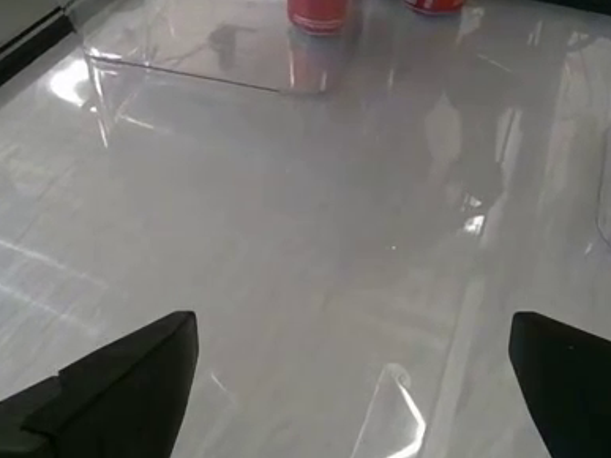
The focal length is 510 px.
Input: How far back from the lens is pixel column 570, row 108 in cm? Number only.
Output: 41.3
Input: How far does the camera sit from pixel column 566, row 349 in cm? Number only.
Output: 8.6
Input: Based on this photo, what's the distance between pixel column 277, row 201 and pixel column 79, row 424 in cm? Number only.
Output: 28.8
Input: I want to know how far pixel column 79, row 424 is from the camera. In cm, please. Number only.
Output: 6.4
